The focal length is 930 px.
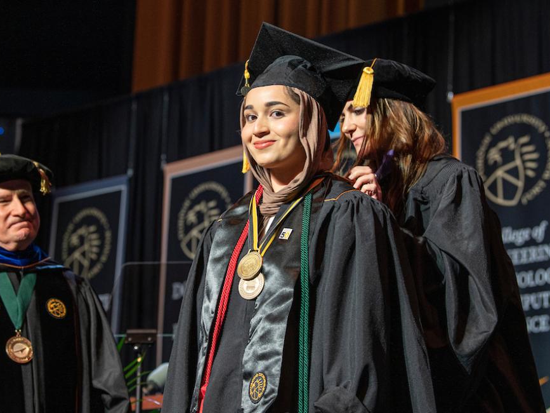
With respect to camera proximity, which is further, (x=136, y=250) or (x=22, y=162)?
(x=136, y=250)

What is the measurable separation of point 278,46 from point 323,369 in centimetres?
94

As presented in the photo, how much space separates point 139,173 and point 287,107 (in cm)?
580

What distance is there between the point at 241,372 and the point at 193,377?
242 mm

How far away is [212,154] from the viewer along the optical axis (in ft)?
24.4

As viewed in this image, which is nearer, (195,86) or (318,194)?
(318,194)

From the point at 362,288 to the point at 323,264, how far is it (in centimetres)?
16

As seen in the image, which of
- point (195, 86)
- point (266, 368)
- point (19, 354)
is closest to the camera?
point (266, 368)

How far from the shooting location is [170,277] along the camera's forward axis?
14.2 feet

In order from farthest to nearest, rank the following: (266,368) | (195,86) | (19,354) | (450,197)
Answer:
(195,86) > (19,354) > (450,197) > (266,368)

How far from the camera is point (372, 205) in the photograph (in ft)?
7.62

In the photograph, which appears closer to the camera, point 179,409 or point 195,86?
point 179,409

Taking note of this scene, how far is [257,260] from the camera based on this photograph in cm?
233

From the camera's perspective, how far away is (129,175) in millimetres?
8156

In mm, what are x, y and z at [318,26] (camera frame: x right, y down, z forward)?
(346, -1444, 7481)

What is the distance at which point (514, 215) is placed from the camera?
209 inches

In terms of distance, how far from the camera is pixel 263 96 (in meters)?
2.44

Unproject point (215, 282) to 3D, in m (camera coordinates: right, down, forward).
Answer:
(-0.15, 0.20, 2.41)

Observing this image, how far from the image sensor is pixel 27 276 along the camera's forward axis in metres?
3.72

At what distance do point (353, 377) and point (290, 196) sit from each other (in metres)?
0.56

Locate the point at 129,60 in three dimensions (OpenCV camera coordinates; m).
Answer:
(-1.43, -1.44, 9.15)

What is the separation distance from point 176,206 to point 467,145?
2849 millimetres

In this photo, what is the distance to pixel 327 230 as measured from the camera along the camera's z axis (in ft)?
7.65
